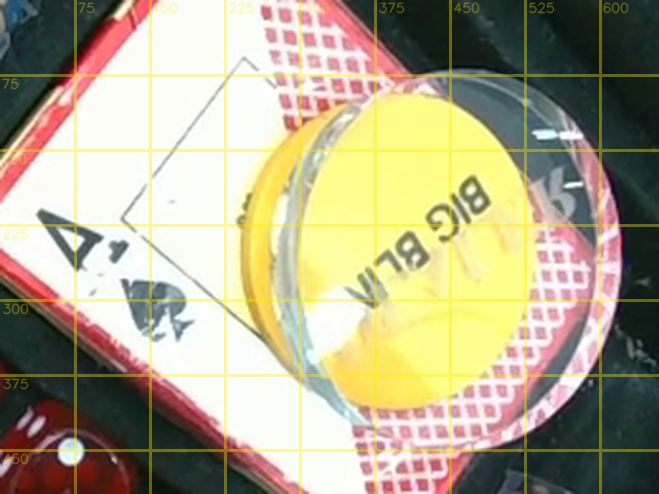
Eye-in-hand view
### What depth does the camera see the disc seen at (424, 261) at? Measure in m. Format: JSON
{"value_m": 0.171}

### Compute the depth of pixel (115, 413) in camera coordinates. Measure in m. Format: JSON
{"value_m": 0.164}

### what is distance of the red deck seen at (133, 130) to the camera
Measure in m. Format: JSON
{"value_m": 0.157}

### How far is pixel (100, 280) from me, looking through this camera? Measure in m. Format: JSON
{"value_m": 0.154}

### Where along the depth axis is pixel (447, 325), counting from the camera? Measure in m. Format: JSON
{"value_m": 0.173}

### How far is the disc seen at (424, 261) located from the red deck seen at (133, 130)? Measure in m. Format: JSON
{"value_m": 0.048}

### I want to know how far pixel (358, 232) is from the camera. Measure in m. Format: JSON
{"value_m": 0.166}

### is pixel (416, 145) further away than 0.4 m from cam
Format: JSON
{"value": false}

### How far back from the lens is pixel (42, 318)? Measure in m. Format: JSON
{"value_m": 0.157}

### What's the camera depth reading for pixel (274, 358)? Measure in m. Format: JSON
{"value_m": 0.167}

